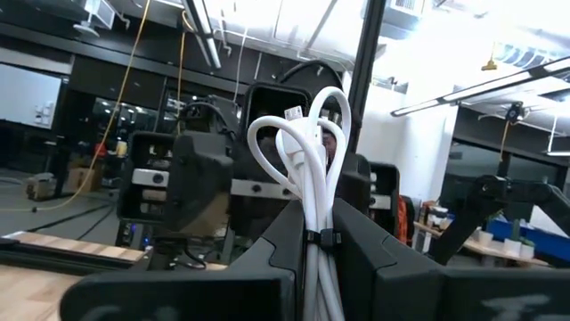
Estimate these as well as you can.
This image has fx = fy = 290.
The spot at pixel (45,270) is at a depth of 0.6 meters.
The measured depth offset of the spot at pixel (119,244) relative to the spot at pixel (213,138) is 2.2 meters.
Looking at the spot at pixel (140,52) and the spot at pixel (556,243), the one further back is the spot at pixel (140,52).
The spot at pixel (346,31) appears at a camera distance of 3.9 meters.
